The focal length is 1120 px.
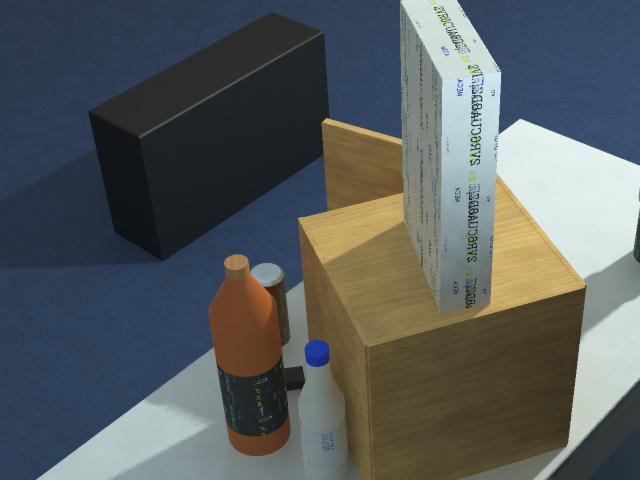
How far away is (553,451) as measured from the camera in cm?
152.2

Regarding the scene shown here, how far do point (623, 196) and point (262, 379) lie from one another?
2.700 feet

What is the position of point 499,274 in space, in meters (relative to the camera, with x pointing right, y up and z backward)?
(0.220, -0.042, -1.377)

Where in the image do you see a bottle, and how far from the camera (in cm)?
(322,418), 140.8 cm

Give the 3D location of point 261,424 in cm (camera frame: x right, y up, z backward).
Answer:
(-7.9, -24.8, -150.8)

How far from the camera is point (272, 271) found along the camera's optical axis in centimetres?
164.4

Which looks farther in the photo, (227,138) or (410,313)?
(227,138)

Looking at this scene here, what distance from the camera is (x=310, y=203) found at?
10.273ft

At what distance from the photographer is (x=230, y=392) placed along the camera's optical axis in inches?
58.25

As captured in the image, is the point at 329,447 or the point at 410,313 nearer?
the point at 410,313

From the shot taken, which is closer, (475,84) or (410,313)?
(475,84)

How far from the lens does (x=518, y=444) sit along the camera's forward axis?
1490 mm

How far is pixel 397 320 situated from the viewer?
1.323 metres

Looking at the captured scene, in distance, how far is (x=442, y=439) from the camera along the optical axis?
143.3 cm

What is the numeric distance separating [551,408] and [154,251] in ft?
5.524

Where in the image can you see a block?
(294, 378)

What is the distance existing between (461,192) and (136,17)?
10.054 feet

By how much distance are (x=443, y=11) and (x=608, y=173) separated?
2.836 ft

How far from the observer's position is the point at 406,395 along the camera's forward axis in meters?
1.361
